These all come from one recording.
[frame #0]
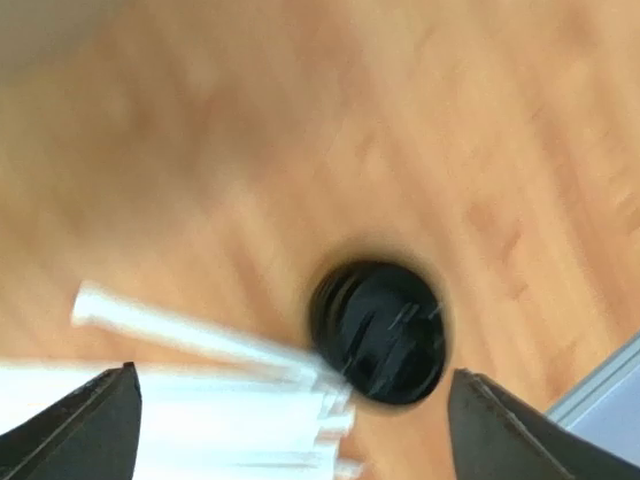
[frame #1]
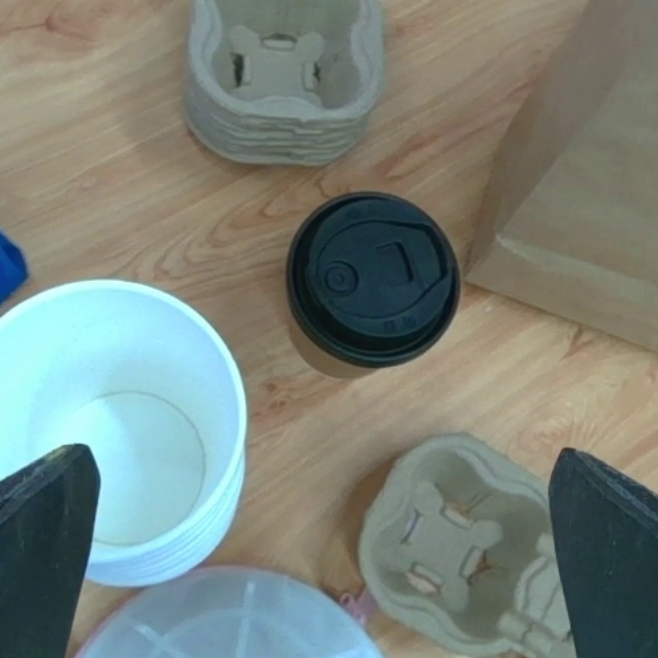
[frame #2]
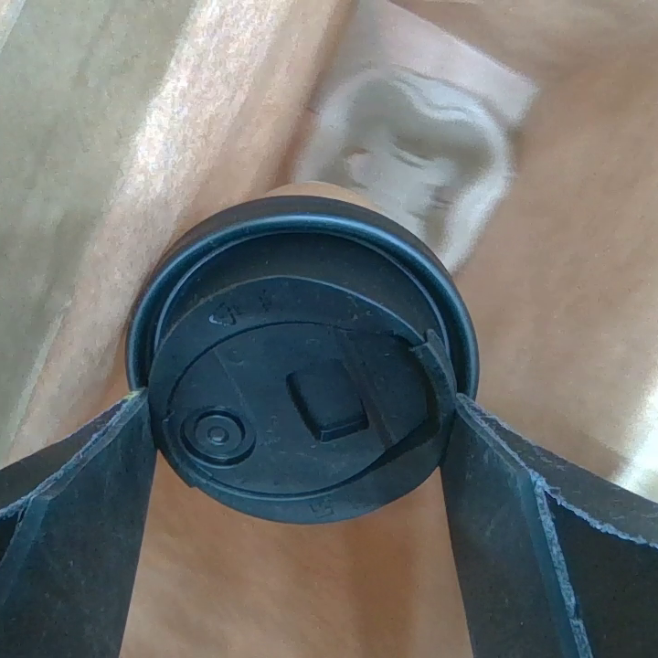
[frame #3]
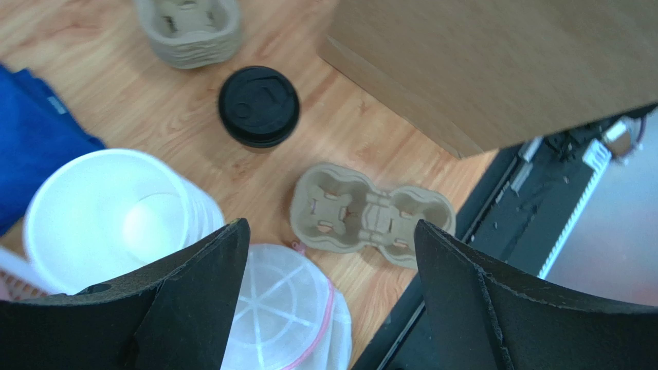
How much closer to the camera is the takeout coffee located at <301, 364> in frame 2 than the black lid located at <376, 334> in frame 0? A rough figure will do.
0.34 meters
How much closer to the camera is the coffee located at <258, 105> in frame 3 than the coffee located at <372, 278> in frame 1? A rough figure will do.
0.07 meters
